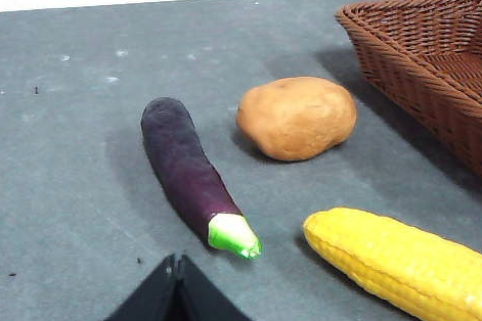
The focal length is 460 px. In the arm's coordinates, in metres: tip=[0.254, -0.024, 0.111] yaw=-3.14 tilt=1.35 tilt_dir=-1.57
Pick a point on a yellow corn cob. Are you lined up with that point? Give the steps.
Yellow corn cob: at (442, 282)
Spot straight below the gripper: below the image
Gap right in the image ≈ 0.120 m
Gap up in the image ≈ 0.056 m
Image right, in the arm's axes = (cos(yaw), sin(yaw)) = (cos(-3.14), sin(-3.14)) = (-1.000, -0.002)
Image up, in the arm's axes = (-sin(yaw), cos(yaw)) = (0.002, -1.000)
Move = gap right · image right + gap up · image up = 0.120 · (-1.000, -0.002) + 0.056 · (0.002, -1.000) = (-0.120, -0.056) m
Target = tip + move = (0.254, -0.024) + (-0.120, -0.056) = (0.134, -0.080) m
Distance to move = √((-0.120)² + (-0.056)²) = 0.132 m
Lined up (within 0.02 m)? 0.132 ≥ 0.02, so no
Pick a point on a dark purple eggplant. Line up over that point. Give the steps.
Dark purple eggplant: at (190, 180)
Spot straight below the gripper: below the image
Gap right in the image ≈ 0.007 m
Gap up in the image ≈ 0.143 m
Image right, in the arm's axes = (cos(yaw), sin(yaw)) = (cos(-3.14), sin(-3.14)) = (-1.000, -0.002)
Image up, in the arm's axes = (-sin(yaw), cos(yaw)) = (0.002, -1.000)
Move = gap right · image right + gap up · image up = 0.007 · (-1.000, -0.002) + 0.143 · (0.002, -1.000) = (-0.007, -0.143) m
Target = tip + move = (0.254, -0.024) + (-0.007, -0.143) = (0.247, -0.167) m
Distance to move = √((-0.007)² + (-0.143)²) = 0.143 m
Already lined up (within 0.02 m)? 0.143 ≥ 0.02, so no
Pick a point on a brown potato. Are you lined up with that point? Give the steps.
Brown potato: at (295, 117)
Spot straight below the gripper: below the image
Gap right in the image ≈ 0.083 m
Gap up in the image ≈ 0.204 m
Image right, in the arm's axes = (cos(yaw), sin(yaw)) = (cos(-3.14), sin(-3.14)) = (-1.000, -0.002)
Image up, in the arm's axes = (-sin(yaw), cos(yaw)) = (0.002, -1.000)
Move = gap right · image right + gap up · image up = 0.083 · (-1.000, -0.002) + 0.204 · (0.002, -1.000) = (-0.083, -0.204) m
Target = tip + move = (0.254, -0.024) + (-0.083, -0.204) = (0.171, -0.228) m
Distance to move = √((-0.083)² + (-0.204)²) = 0.220 m
Lined up (within 0.02 m)? 0.220 ≥ 0.02, so no
